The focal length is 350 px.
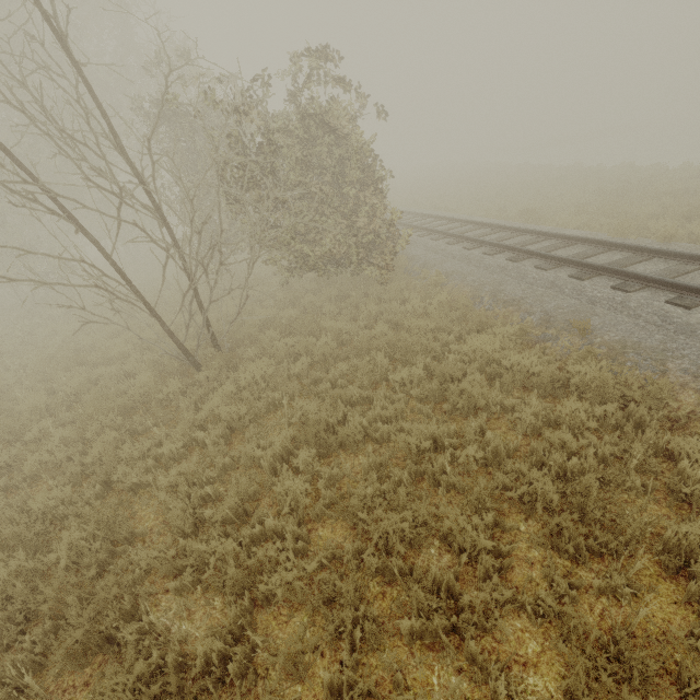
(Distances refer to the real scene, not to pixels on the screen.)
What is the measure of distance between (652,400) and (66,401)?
1082cm

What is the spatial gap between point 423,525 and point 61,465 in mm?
5994

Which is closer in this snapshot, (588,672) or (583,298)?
(588,672)

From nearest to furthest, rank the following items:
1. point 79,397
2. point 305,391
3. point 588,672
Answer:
point 588,672
point 305,391
point 79,397

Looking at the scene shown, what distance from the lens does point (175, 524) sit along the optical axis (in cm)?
441

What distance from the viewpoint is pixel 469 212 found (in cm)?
1691

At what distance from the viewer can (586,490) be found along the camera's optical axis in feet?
11.9

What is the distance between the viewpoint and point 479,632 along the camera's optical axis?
123 inches

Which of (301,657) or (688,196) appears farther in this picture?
(688,196)

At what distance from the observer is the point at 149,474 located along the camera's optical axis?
5113mm

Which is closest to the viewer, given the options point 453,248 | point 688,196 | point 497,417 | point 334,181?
point 497,417

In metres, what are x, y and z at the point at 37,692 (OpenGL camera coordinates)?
(-2.81, -3.08, -3.15)

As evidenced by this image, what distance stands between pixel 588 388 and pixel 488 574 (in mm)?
3360

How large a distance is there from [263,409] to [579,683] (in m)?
5.01

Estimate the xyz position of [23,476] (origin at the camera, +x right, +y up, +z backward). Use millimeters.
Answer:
(-5488, -2123, -5883)

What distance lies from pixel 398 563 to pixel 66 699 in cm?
330

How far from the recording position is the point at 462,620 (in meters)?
3.07

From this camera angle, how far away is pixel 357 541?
12.3 ft

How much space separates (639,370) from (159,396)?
8.27 metres

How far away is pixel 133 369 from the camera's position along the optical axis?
8328 millimetres

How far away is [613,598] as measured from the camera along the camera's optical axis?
3.18 m

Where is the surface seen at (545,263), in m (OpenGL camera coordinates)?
(4.83, 2.15, -8.66)

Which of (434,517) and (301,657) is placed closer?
(301,657)
